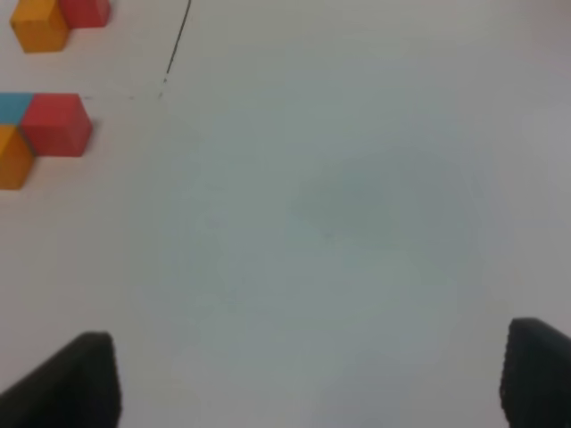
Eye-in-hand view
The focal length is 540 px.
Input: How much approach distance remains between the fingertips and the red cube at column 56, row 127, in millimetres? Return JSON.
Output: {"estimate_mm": 318}
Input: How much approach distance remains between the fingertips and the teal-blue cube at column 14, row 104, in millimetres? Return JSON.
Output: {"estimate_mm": 339}
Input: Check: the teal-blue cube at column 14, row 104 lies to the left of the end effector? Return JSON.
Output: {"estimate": true}
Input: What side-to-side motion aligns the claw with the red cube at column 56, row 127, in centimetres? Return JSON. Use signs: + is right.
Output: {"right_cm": -18.0}
